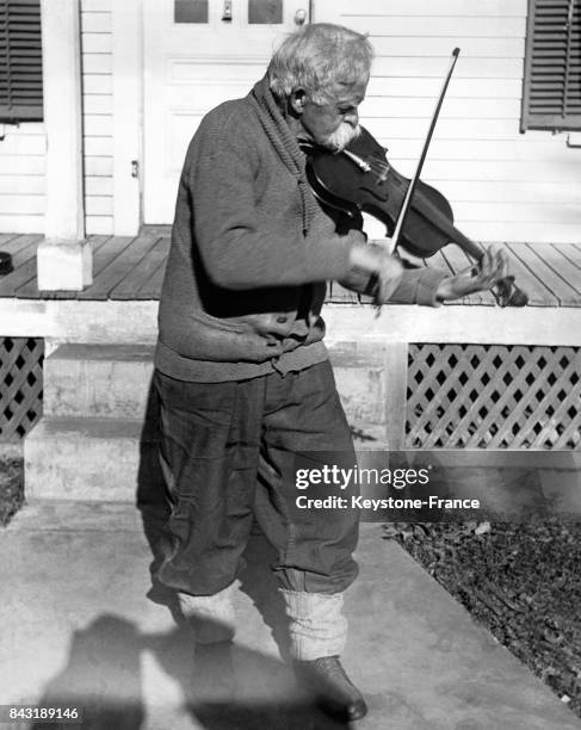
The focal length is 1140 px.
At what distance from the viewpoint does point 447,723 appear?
3.36 m

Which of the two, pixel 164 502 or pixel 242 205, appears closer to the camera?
pixel 242 205

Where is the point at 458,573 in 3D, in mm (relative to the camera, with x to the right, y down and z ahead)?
(675, 835, 4594)

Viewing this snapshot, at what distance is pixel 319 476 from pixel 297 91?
1.11 metres

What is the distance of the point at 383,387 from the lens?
529 centimetres

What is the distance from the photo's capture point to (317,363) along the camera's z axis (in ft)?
11.4

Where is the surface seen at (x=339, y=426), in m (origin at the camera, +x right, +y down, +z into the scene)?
(0.15, 0.19, 3.52)

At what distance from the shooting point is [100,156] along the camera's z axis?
748cm

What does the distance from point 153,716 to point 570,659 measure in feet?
4.87

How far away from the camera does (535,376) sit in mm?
6012

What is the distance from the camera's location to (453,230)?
322 cm

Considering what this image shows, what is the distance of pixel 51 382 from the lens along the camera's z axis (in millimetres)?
5262

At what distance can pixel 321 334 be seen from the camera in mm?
3518

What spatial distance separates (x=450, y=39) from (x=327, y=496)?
476cm

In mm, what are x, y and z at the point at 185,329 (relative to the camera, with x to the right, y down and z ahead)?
(-305, -102, 3324)

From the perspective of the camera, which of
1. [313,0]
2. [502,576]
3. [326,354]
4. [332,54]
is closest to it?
[332,54]

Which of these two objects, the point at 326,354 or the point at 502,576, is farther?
the point at 502,576

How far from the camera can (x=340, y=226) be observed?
3.38m

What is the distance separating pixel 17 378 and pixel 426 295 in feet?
10.7

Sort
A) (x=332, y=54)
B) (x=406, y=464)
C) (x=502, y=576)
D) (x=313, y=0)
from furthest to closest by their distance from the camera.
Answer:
(x=313, y=0), (x=406, y=464), (x=502, y=576), (x=332, y=54)

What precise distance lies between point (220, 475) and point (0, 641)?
41.2 inches

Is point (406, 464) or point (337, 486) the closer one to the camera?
point (337, 486)

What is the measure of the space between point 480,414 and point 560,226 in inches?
79.3
